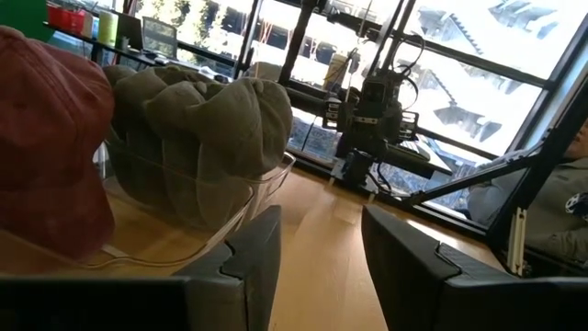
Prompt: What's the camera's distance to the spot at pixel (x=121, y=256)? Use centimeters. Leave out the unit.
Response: 32.1

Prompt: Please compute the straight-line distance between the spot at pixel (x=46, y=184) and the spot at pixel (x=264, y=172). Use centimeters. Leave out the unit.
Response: 20.7

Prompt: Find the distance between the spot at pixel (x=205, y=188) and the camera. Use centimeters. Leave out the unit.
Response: 35.9

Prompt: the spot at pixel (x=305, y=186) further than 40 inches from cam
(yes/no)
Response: No

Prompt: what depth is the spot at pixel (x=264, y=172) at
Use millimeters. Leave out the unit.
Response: 356

